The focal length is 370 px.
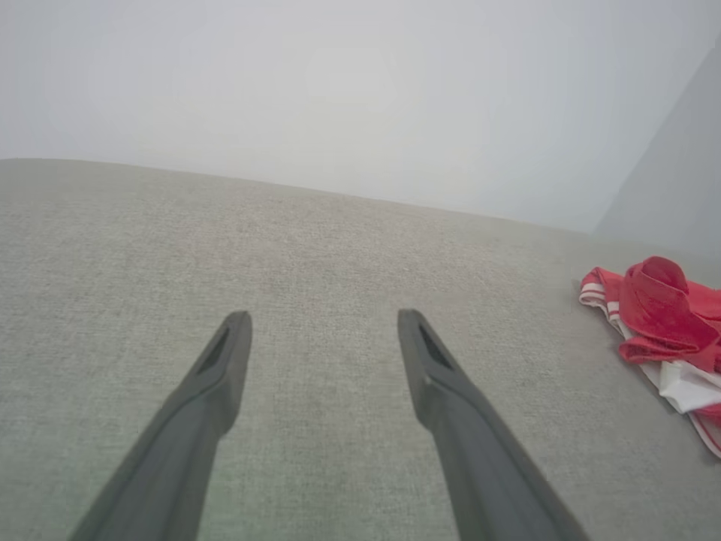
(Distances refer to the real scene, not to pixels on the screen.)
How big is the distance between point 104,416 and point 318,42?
52.1 centimetres

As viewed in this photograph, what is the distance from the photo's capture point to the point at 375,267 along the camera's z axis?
0.295m

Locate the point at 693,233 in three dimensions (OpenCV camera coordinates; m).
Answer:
(0.731, -0.082, 0.840)

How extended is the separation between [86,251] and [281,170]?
15.46 inches

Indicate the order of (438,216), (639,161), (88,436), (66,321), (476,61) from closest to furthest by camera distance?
(88,436), (66,321), (438,216), (476,61), (639,161)

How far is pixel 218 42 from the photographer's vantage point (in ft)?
1.572

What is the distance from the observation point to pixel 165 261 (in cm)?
25.1

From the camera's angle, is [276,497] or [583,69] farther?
[583,69]

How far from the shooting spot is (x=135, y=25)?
1.475 ft

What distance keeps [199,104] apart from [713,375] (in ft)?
2.047

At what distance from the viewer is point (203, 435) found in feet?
0.226

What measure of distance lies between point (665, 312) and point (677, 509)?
0.397 ft

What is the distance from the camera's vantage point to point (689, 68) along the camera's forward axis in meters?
0.611

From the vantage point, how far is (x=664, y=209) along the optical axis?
78.3 cm

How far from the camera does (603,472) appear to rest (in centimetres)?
20.2

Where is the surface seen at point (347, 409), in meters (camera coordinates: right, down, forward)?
(-0.007, 0.072, 0.191)

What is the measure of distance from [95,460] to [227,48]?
0.523 metres

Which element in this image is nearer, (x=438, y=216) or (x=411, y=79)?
(x=438, y=216)

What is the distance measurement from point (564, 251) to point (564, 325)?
0.144m

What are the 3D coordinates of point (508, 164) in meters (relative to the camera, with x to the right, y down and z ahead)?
(0.259, -0.187, 0.663)

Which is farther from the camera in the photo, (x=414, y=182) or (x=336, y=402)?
(x=414, y=182)

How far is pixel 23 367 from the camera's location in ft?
0.552

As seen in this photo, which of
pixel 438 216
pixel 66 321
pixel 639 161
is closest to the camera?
pixel 66 321
